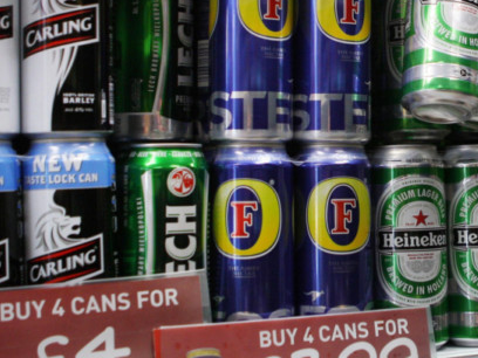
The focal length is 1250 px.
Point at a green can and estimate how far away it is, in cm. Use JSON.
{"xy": [446, 18], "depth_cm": 99.0}
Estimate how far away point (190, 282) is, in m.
0.940
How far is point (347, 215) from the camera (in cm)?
100.8
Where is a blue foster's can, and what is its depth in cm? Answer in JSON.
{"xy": [251, 38], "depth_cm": 99.7}
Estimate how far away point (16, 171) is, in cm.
92.3
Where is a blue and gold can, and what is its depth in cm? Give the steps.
Location: (251, 233)
Opposite edges: (251, 144), (251, 317)
Size in the image = 317 - 144 = 173 px
Physical size ~ 13.6 cm
Distance = focal length * physical size / size in the image = 1250 * 13.6 / 173 = 98.3 cm
